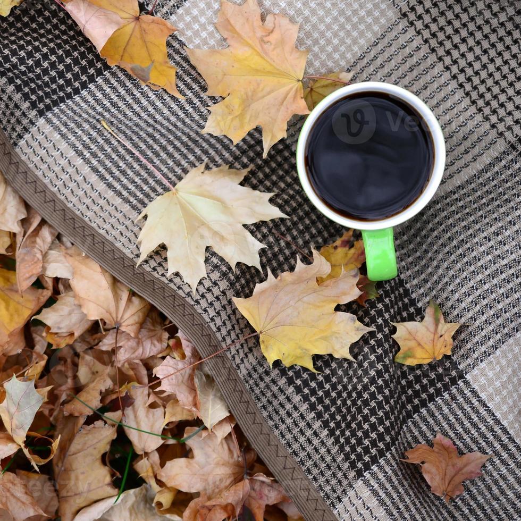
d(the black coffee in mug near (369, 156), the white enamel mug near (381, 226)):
5 centimeters
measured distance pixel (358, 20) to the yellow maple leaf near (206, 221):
17 centimeters
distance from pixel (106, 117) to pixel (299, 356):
20 centimeters
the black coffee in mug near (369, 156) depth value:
48 centimeters
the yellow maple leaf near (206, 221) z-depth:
49 centimeters
